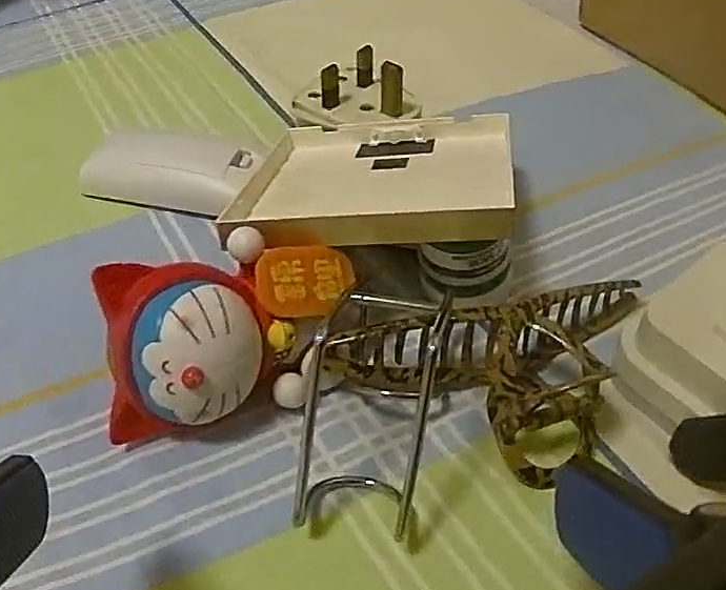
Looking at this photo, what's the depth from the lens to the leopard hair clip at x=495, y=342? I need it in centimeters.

23.1 cm.

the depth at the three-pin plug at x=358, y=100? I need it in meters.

0.315 m.

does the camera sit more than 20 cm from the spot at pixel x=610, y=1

Yes.

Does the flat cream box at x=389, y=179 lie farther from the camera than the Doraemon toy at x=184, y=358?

Yes.

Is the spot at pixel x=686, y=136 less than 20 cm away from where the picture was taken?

No.

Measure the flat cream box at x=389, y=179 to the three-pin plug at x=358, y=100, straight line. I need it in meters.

0.071 m.

